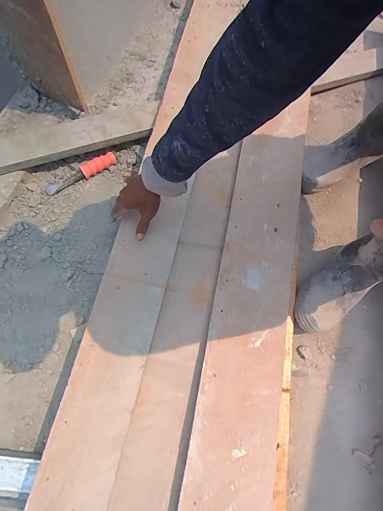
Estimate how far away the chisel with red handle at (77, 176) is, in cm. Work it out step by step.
Edges: (46, 192), (115, 155)
Physical size: about 19.3 cm
Size in the image = sqrt((115 - 46)^2 + (192 - 155)^2) = 78 px
Focal length: about 290 px
Depth = focal length * physical size / size in the image = 290 * 19.3 / 78 = 71.8 cm
